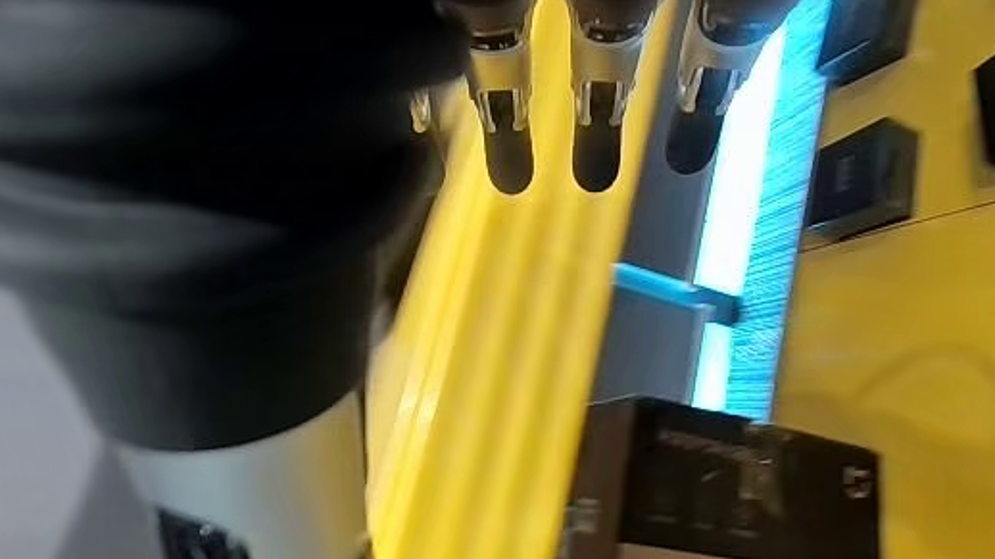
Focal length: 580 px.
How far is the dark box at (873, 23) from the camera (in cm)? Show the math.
Actual size ≈ 9.9 cm
Edges: (830, 13), (909, 33)
Size in the image = sqrt((909 - 830)^2 + (33 - 13)^2) = 81 px
Depth = focal length * actual size / size in the image = 580 * 9.9 / 81 = 70.9 cm
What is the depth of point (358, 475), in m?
0.086
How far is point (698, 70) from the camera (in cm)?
12.2
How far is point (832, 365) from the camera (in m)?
0.617
